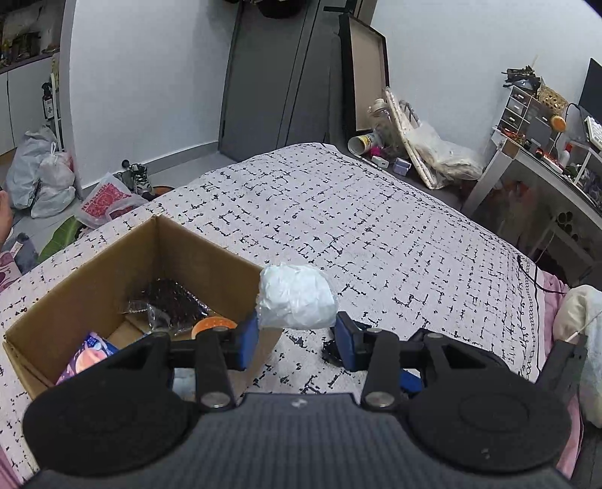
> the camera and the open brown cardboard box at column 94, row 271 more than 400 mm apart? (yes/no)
no
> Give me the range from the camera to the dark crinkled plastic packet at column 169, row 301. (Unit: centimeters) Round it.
24 cm
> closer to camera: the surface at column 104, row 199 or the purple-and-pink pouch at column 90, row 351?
the purple-and-pink pouch at column 90, row 351
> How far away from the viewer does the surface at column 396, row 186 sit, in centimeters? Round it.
60 cm
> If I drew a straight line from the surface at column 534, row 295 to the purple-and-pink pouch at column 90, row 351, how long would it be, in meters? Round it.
0.71 m
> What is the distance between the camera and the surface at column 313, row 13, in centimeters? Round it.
91 cm
